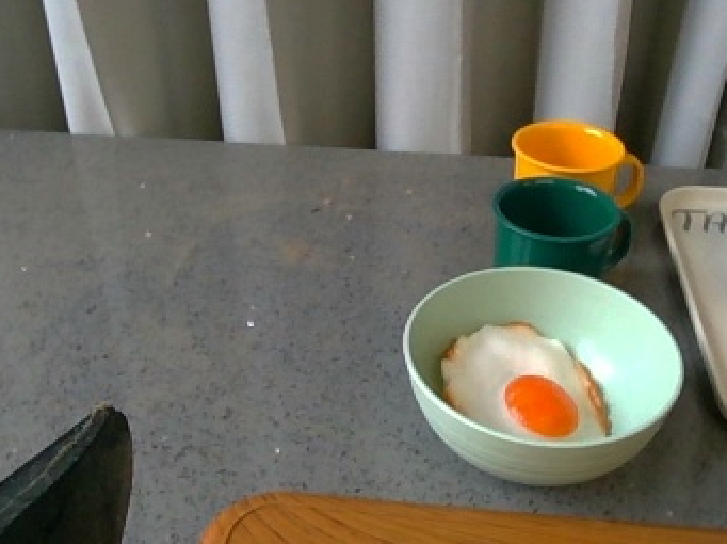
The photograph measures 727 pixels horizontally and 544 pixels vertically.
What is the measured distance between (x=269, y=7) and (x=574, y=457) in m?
0.420

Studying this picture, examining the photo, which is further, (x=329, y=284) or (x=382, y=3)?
(x=382, y=3)

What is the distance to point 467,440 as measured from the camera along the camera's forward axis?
368 mm

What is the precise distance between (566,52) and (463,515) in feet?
1.306

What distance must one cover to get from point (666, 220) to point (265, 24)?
0.326 m

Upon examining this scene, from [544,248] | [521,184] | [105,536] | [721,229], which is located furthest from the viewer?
[721,229]

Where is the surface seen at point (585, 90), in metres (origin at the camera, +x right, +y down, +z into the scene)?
(0.171, -0.140, 0.649)

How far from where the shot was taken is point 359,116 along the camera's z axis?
2.402 feet

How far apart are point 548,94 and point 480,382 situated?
0.331 meters

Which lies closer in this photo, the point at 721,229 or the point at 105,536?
the point at 105,536

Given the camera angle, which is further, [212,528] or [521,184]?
[521,184]

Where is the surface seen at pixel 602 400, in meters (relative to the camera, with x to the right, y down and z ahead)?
(0.122, 0.065, 0.431)

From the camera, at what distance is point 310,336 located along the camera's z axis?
49.6cm

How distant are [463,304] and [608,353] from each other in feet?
0.260

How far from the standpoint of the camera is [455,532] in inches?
14.35

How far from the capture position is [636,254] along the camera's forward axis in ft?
1.873

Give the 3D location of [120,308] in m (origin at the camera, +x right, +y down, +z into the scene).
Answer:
(-0.148, 0.022, 0.523)

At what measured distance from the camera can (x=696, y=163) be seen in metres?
0.694

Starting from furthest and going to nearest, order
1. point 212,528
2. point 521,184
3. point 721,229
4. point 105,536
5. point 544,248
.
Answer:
1. point 721,229
2. point 521,184
3. point 544,248
4. point 212,528
5. point 105,536

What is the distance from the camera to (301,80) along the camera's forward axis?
0.688 metres

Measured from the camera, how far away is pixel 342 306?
52.2 cm

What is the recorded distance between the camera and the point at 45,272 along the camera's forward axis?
1.826 ft

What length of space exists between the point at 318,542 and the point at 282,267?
23.1cm
